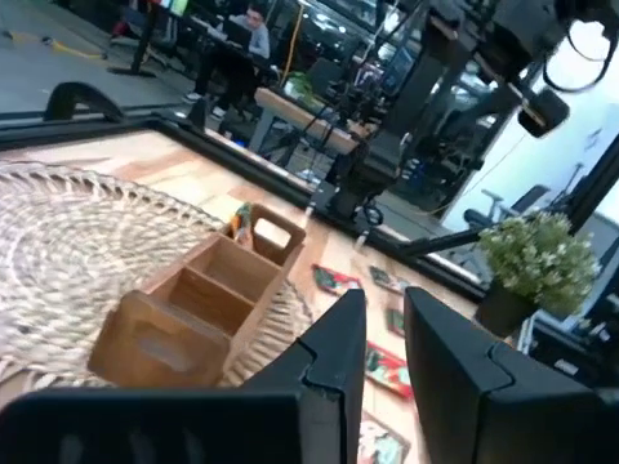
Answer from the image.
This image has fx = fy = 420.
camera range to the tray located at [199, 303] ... 33 centimetres
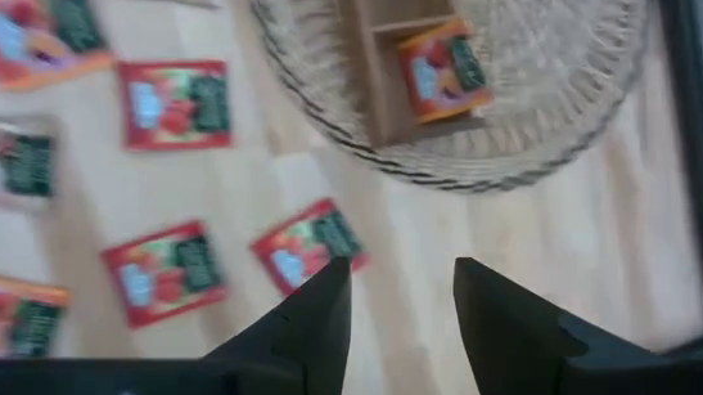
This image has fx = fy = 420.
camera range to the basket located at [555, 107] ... 38 centimetres
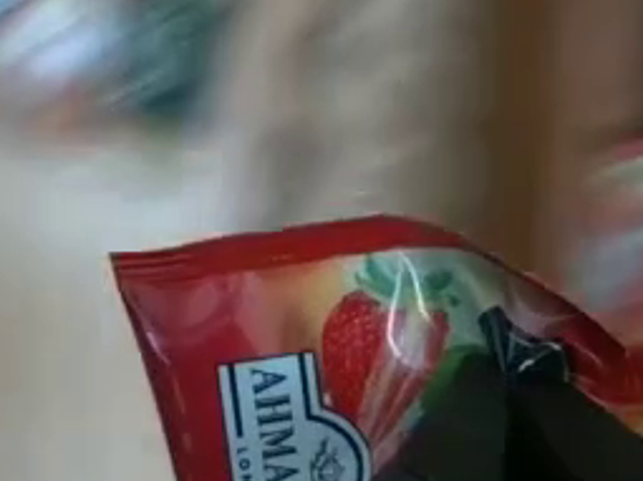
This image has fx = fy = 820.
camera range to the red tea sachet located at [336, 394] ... 11 centimetres
